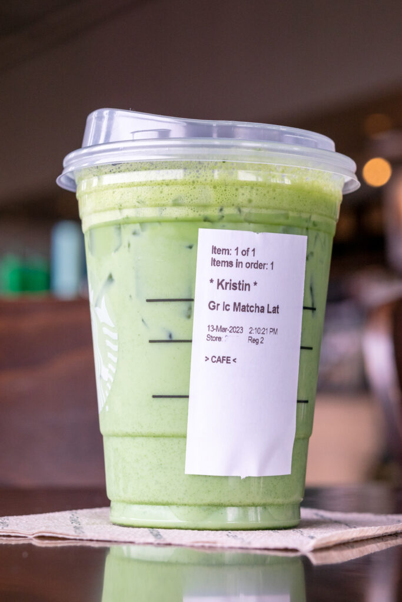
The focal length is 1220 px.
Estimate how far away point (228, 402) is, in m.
0.402
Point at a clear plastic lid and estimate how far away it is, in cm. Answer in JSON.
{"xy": [199, 144], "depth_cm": 40.9}
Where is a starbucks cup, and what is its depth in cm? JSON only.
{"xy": [205, 310], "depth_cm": 40.1}
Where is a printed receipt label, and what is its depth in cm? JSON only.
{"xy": [245, 353], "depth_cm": 40.3}
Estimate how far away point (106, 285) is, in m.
0.424
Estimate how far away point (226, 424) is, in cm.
40.2
